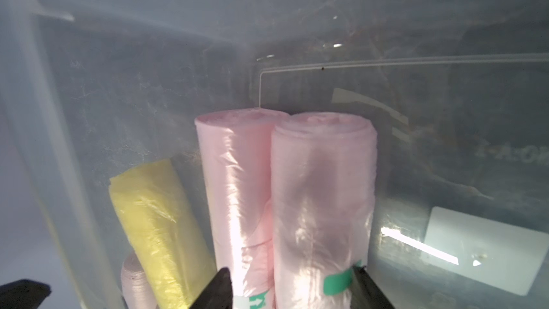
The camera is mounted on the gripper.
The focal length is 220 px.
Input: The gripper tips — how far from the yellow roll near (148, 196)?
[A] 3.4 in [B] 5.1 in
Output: [B]
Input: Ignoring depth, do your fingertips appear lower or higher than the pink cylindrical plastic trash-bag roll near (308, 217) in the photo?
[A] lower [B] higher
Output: [A]
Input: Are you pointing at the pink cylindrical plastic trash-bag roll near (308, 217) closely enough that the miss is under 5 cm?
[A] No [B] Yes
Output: [B]
